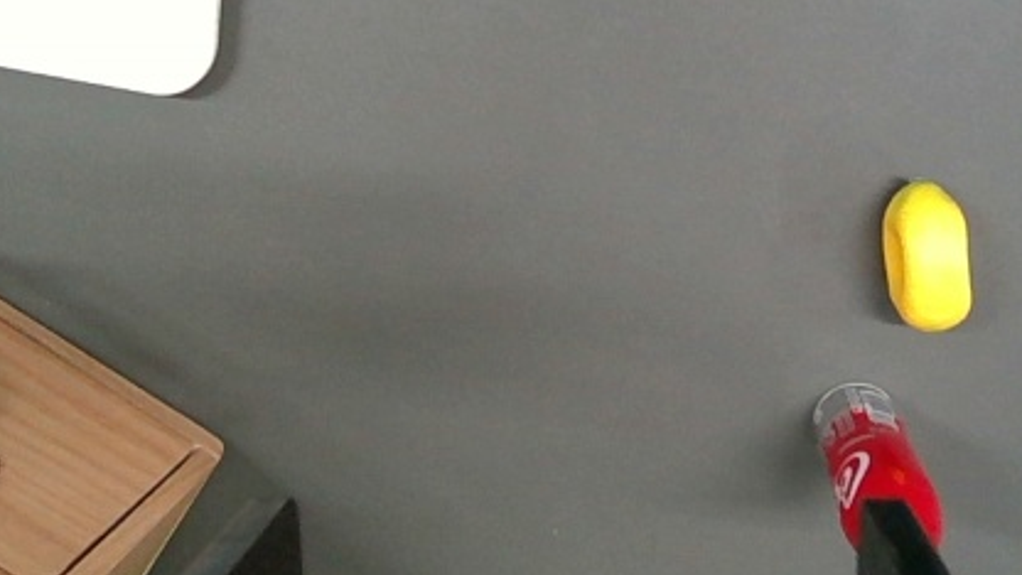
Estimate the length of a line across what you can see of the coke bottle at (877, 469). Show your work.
True size ≈ 5.1 cm
Endpoints: (831, 482), (921, 457)
Size in the image = √((921 − 831)² + (482 − 457)²) = 93 px
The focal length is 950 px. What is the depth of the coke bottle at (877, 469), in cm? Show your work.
Depth = focal length × true size / size in the image = 950 × 5.1 / 93 = 52.1 cm
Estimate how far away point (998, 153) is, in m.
0.558
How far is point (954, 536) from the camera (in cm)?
61.4
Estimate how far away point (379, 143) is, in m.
0.566
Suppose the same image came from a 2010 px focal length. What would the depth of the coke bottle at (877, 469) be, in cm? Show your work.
Depth = focal length × true size / size in the image = 2010 × 5.1 / 93 = 110.2 cm
